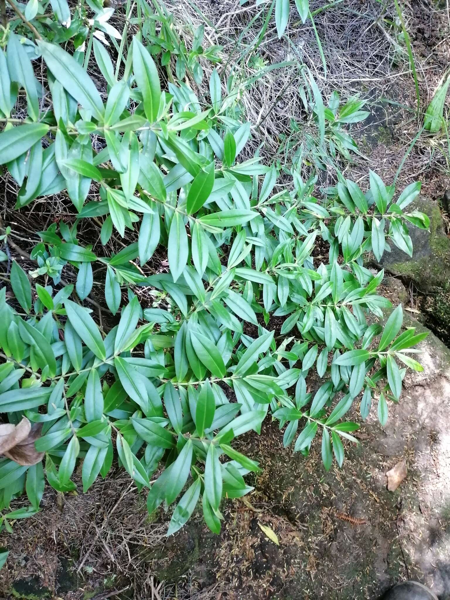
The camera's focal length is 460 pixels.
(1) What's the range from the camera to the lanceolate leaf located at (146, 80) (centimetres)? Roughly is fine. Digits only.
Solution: 50
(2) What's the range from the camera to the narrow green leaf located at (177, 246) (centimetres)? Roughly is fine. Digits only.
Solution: 58
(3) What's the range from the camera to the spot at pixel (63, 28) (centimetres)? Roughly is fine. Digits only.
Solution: 60
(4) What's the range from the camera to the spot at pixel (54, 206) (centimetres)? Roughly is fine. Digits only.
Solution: 70
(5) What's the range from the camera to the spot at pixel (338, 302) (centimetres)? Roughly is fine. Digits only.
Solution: 80
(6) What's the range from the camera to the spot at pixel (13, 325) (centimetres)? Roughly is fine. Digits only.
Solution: 55
